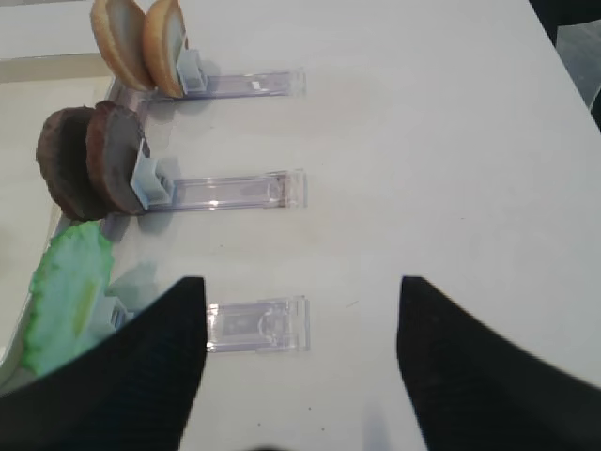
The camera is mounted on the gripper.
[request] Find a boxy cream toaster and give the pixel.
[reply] No boxy cream toaster visible.
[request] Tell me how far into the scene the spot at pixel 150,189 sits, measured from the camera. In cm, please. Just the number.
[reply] 38.9
